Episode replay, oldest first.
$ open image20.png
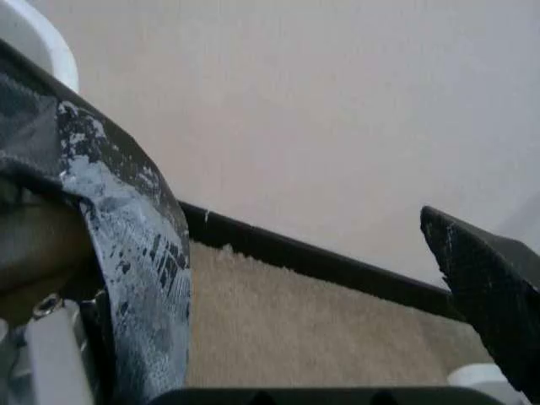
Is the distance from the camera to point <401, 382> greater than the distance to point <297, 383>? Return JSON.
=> {"estimate": true}
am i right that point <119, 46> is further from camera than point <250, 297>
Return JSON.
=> {"estimate": false}
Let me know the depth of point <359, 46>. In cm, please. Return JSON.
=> {"estimate_cm": 36.2}
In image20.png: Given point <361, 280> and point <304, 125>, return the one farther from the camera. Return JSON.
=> {"estimate": "point <361, 280>"}
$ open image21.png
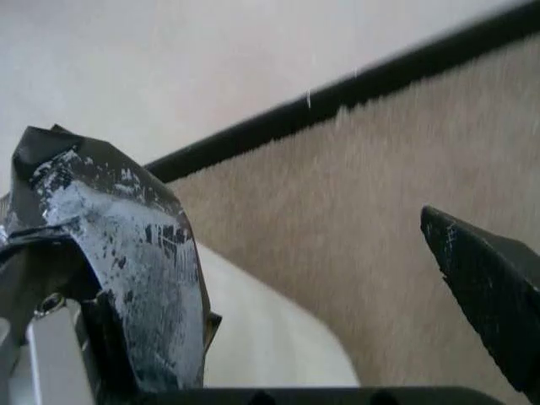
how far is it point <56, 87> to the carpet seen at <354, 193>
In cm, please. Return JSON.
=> {"estimate_cm": 49.1}
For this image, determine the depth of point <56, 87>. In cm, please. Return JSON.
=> {"estimate_cm": 44.0}
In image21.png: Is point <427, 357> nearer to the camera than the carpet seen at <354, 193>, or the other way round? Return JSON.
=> {"estimate": "point <427, 357>"}
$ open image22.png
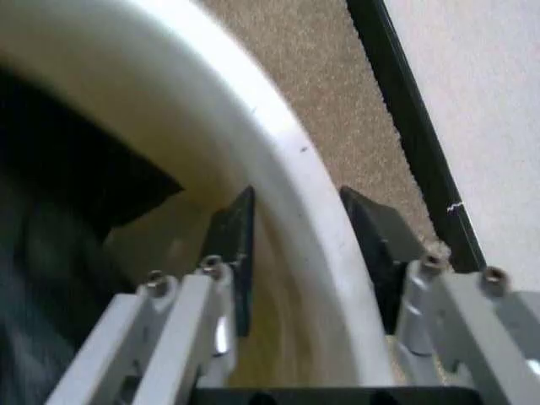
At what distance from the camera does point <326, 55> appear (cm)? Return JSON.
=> {"estimate_cm": 36.3}
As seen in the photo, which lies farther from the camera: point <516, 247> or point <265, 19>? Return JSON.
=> {"estimate": "point <265, 19>"}
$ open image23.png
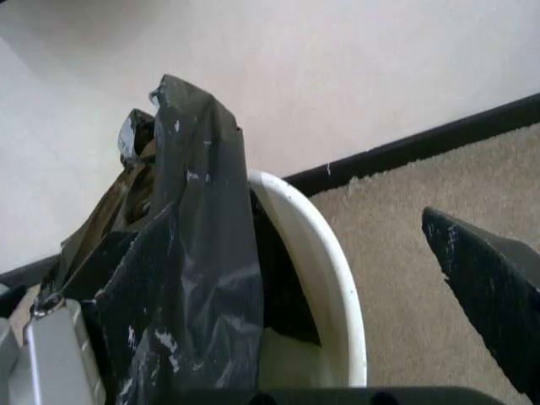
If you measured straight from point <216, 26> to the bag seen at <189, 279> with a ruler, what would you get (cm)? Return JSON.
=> {"estimate_cm": 28.5}
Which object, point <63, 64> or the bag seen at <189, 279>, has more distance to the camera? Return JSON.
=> {"estimate": "point <63, 64>"}
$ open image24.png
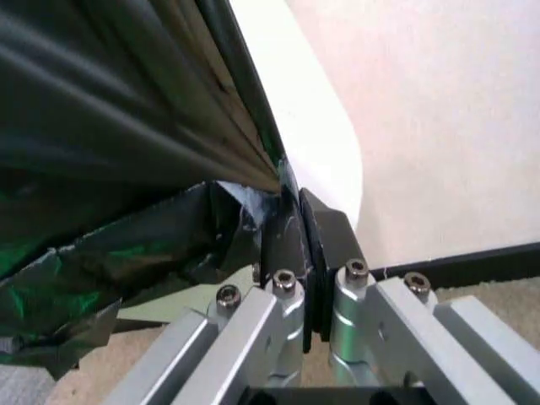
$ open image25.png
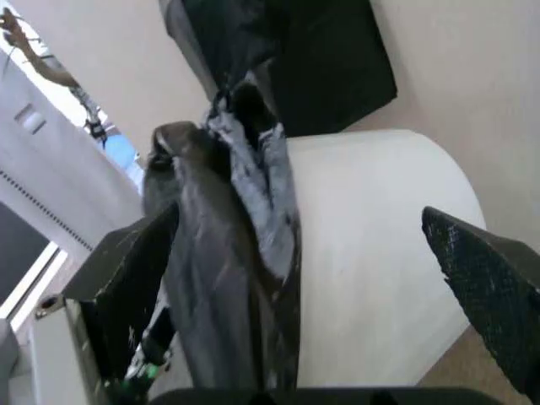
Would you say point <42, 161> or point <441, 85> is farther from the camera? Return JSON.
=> {"estimate": "point <42, 161>"}
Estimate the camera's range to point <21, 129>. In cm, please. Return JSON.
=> {"estimate_cm": 109.1}
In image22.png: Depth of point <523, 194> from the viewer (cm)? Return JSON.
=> {"estimate_cm": 25.0}
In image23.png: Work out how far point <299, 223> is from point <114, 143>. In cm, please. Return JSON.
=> {"estimate_cm": 36.4}
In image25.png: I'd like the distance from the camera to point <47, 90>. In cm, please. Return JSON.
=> {"estimate_cm": 115.2}
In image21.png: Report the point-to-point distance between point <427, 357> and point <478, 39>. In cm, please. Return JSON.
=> {"estimate_cm": 33.7}
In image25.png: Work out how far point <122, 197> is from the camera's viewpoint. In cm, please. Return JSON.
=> {"estimate_cm": 141.0}
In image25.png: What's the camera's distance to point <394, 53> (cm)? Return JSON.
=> {"estimate_cm": 34.5}
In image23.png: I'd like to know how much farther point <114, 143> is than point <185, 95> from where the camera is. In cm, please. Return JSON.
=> {"estimate_cm": 25.8}
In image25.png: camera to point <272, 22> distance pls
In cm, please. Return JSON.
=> {"estimate_cm": 34.6}
